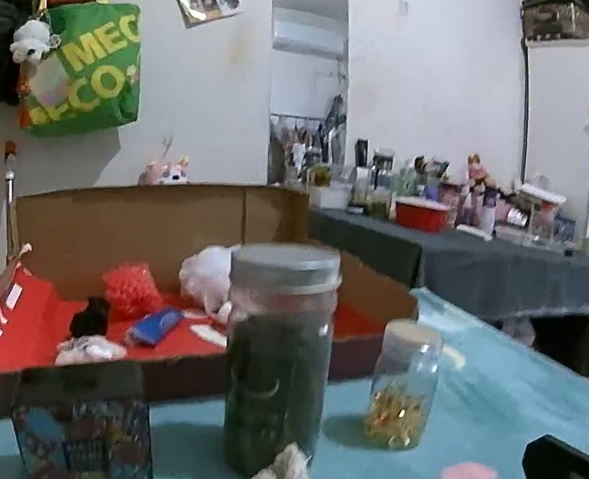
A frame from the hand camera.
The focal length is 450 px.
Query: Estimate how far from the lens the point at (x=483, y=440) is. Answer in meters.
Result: about 0.288 m
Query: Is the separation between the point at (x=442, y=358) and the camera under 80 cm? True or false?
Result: true
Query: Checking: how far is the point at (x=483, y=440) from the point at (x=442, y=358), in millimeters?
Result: about 149 mm
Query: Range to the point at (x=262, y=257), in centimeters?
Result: about 22.0 cm
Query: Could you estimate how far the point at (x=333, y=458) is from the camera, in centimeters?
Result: about 25.6 cm
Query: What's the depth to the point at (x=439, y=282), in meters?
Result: about 0.989 m
